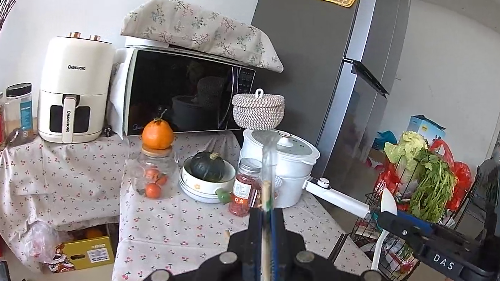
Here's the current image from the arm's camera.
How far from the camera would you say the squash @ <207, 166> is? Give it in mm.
Approximately 559mm.
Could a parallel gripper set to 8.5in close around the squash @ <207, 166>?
Yes.
